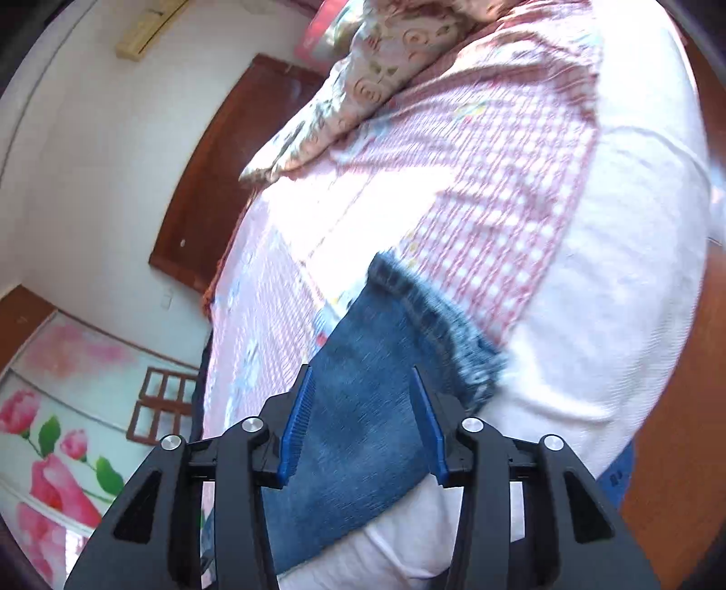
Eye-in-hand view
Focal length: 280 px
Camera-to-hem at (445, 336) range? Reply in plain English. From the viewpoint of this photo, the hem at (445, 336) is 16.4 centimeters away.
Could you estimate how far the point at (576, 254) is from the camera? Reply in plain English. Relative to the camera, the point at (576, 254) sits at a depth of 11.9 centimeters.
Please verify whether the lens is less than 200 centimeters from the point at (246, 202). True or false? true
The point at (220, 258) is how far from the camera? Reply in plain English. The estimated depth of the point at (220, 258) from the camera is 175.1 centimeters.
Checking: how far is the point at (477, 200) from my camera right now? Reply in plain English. Along the camera's viewing axis, the point at (477, 200) is 18.9 centimeters out.
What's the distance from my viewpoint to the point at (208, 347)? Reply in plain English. The camera sees the point at (208, 347) at a depth of 159.7 centimeters.
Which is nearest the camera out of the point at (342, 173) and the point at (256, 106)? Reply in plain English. Of the point at (342, 173) and the point at (256, 106), the one in front from the camera's view is the point at (342, 173).
